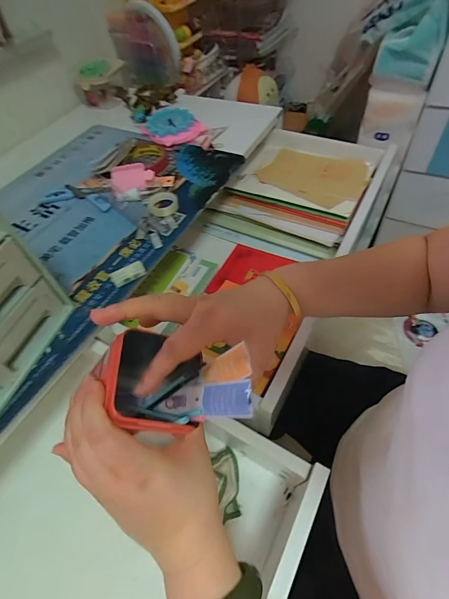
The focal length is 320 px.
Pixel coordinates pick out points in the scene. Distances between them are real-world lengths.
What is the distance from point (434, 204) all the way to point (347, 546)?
89.2 centimetres

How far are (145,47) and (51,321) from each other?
765 millimetres

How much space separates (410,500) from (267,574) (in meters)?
0.239

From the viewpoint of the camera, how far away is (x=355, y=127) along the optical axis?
1071 mm

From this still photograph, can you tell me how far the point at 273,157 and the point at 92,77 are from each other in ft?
1.470

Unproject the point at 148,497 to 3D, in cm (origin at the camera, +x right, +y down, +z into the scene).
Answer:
(-5.0, 13.0, 21.2)

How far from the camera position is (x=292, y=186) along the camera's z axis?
2.063 feet

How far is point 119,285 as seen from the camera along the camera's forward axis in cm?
43.7

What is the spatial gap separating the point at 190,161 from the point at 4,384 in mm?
464

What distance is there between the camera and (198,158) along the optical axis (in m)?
0.603

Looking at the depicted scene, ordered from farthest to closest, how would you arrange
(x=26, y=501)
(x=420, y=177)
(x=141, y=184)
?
(x=420, y=177), (x=141, y=184), (x=26, y=501)

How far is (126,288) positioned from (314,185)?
1.356 ft

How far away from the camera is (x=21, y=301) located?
35.9 cm

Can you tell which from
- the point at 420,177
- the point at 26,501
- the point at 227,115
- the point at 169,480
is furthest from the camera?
the point at 420,177

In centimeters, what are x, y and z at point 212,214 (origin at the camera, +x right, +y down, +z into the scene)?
(-2.5, -17.6, 66.6)

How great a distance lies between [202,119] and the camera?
2.496 ft

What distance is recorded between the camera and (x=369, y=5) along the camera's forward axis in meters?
0.830

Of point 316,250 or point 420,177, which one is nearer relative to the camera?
point 316,250

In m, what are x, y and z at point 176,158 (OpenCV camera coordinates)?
(-0.091, -0.268, 0.615)

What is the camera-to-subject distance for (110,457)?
0.673 ft

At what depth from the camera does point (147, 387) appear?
235mm

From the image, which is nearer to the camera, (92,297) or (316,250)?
(92,297)

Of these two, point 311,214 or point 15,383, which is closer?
point 15,383
